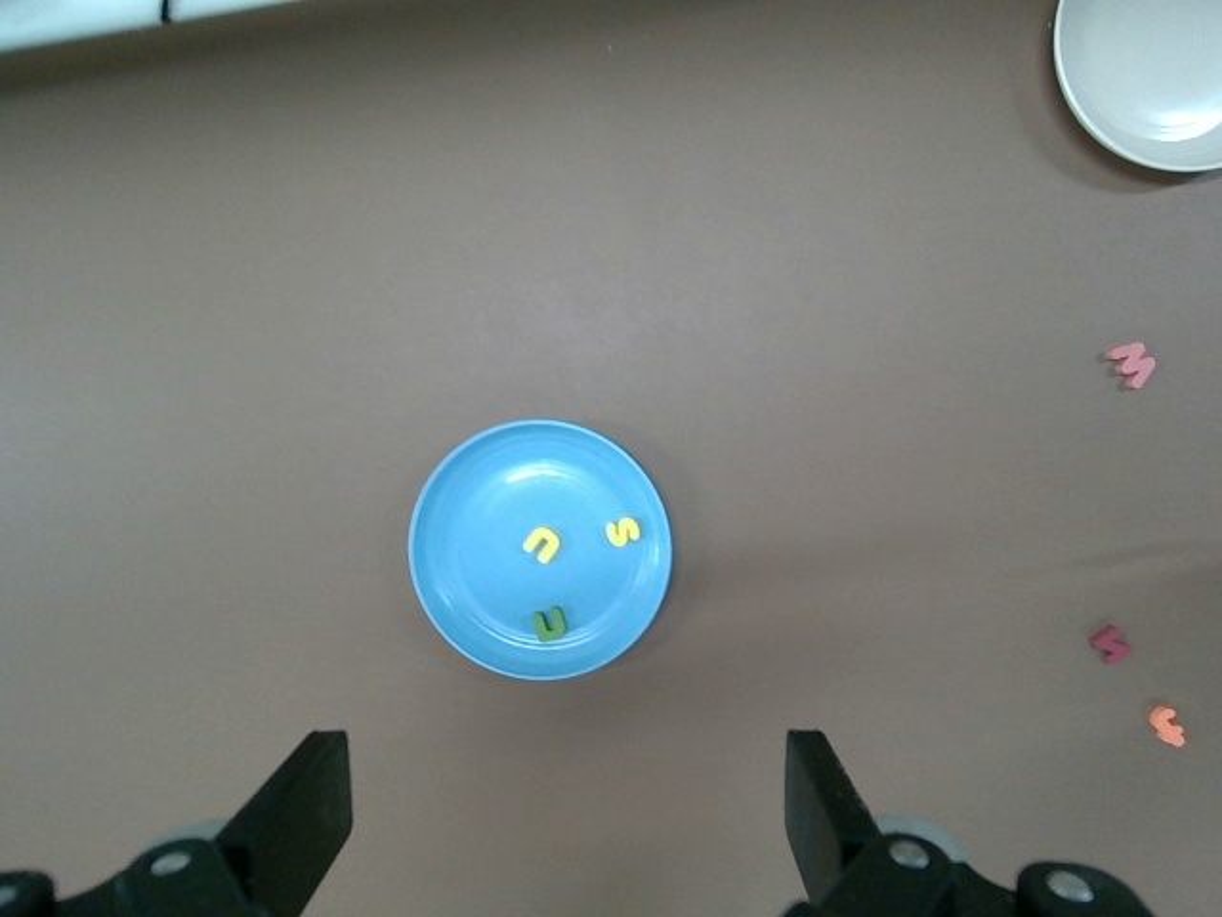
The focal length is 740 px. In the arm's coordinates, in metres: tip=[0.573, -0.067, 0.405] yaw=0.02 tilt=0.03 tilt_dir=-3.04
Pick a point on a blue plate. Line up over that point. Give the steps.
Blue plate: pixel (537, 610)
Where the gripper would land: (622, 500)
Offset right in the image ≈ -0.067 m
Offset up in the image ≈ -0.085 m
Image right, in the arm's axes = (cos(yaw), sin(yaw)) = (cos(0.02), sin(0.02)) = (1.000, 0.020)
Image up, in the arm's axes = (-sin(yaw), cos(yaw)) = (-0.020, 1.000)
Move = offset right × image right + offset up × image up = -0.067 × (1.000, 0.020) + (-0.085) × (-0.020, 1.000) = (-0.065, -0.086) m
Goal = tip + move = (0.573, -0.067) + (-0.065, -0.086) = (0.508, -0.153) m
Length of the move = √((-0.065)² + (-0.086)²) = 0.108 m
Lined up before moving (within 0.02 m)? 0.108 ≥ 0.02, so no
